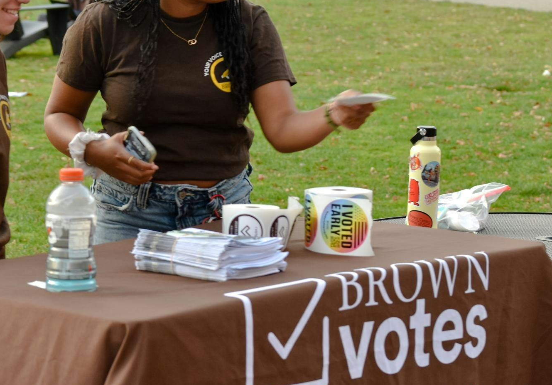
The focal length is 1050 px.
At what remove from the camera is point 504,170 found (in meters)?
8.32

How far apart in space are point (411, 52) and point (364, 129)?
4392mm

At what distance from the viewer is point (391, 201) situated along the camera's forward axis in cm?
745

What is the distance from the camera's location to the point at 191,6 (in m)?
3.34

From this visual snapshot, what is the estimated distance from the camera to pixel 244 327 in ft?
7.76

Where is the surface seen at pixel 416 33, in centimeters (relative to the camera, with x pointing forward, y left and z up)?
(1501, -201, 226)

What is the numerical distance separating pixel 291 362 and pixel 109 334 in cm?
50

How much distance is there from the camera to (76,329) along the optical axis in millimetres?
2214

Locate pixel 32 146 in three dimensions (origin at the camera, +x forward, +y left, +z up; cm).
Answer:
(878, 205, 38)

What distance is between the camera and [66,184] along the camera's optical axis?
241cm

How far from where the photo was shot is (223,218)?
2794 mm

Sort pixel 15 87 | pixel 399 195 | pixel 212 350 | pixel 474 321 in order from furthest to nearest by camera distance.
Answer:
1. pixel 15 87
2. pixel 399 195
3. pixel 474 321
4. pixel 212 350

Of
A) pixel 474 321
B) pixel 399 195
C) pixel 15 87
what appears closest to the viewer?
pixel 474 321

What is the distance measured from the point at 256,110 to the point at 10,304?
1309mm

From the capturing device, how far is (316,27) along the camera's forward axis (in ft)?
50.5

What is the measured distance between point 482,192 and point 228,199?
1.07m

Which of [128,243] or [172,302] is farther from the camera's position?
[128,243]

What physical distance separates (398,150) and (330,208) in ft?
20.1

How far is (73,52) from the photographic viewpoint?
3298 millimetres

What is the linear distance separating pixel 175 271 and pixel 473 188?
1.68m

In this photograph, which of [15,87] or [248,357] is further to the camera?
[15,87]

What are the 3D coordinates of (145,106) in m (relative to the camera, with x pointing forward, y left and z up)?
(3.22, 0.40, 0.27)

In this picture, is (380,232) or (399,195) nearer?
(380,232)
